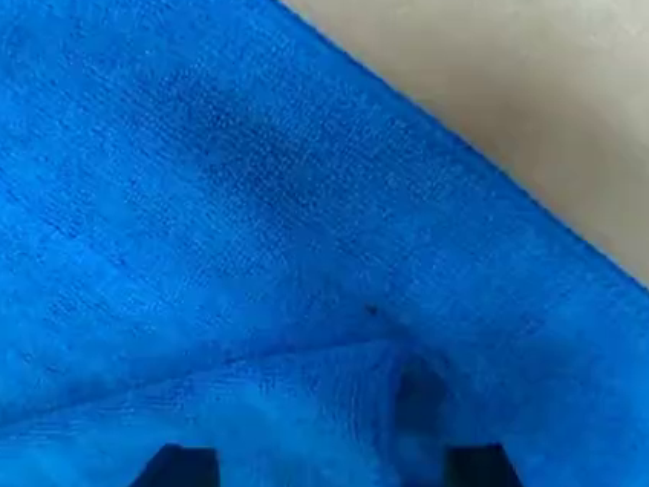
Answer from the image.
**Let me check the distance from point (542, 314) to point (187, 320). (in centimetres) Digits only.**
10.5

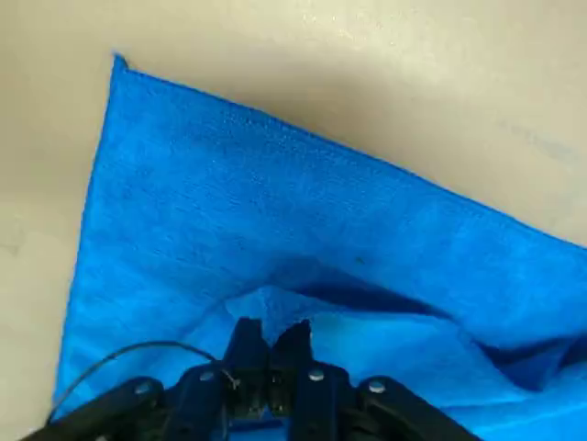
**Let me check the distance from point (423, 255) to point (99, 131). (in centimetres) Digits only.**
18.0

